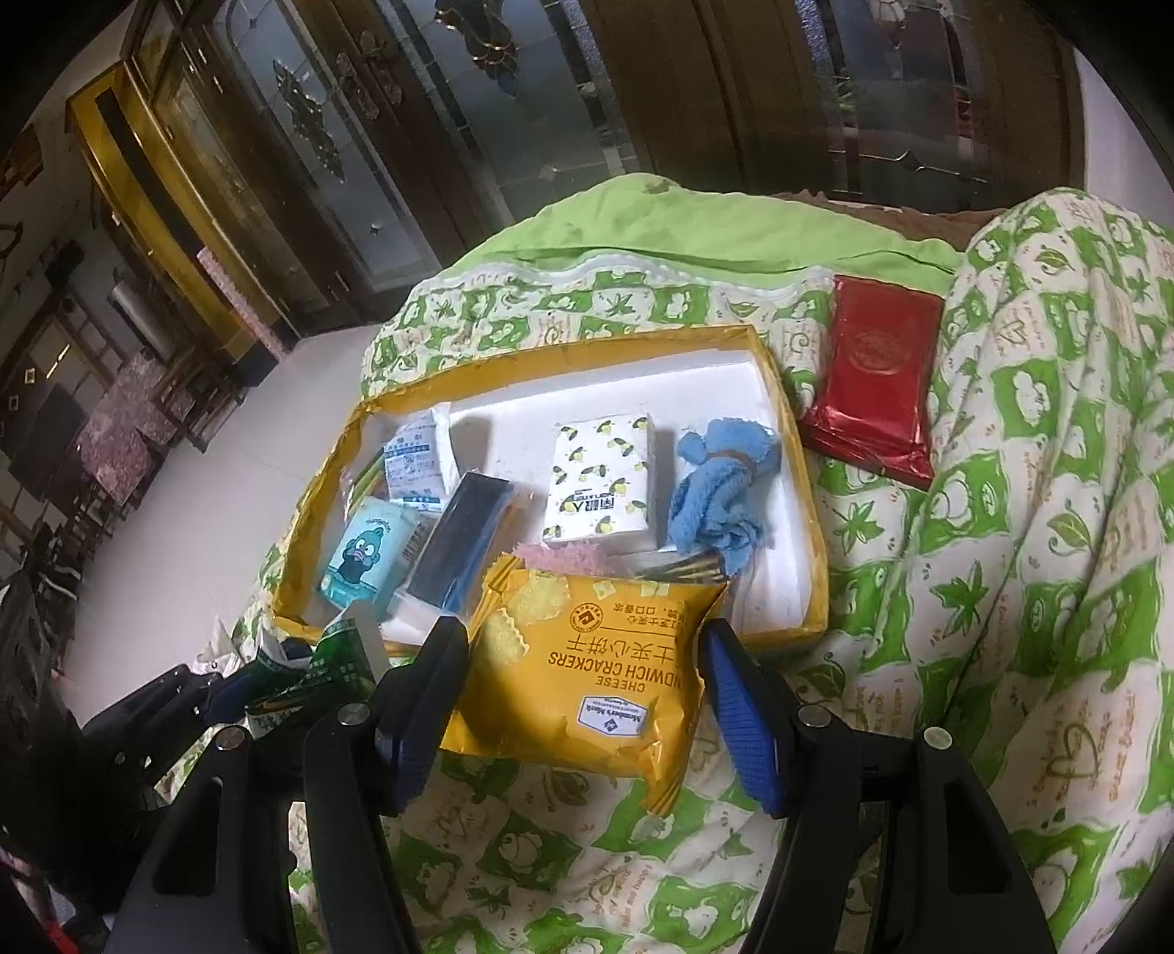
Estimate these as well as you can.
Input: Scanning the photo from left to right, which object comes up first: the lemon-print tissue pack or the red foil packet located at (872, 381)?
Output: the lemon-print tissue pack
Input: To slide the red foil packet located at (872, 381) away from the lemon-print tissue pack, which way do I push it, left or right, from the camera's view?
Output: right
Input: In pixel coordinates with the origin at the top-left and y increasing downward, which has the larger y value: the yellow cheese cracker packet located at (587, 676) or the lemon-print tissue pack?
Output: the yellow cheese cracker packet
